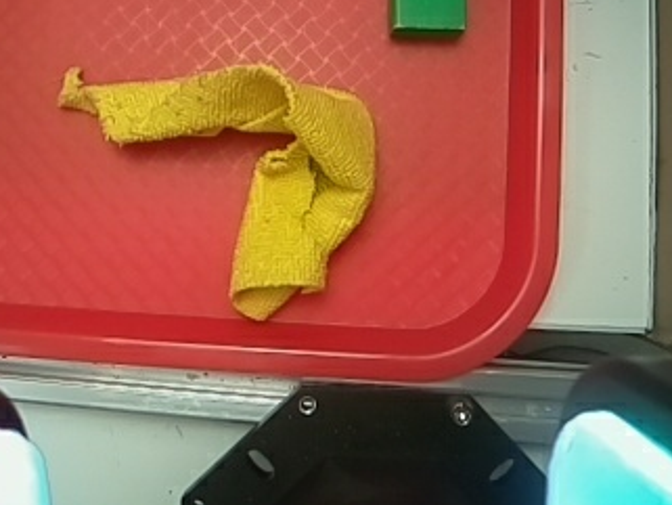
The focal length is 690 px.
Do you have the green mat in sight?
Nope.
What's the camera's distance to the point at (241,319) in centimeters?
The point at (241,319) sits about 28.5 cm away.
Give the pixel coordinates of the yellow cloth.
(266,158)
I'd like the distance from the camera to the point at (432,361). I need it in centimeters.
It's about 28.3 cm away.
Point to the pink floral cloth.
I can't find the pink floral cloth in this picture.
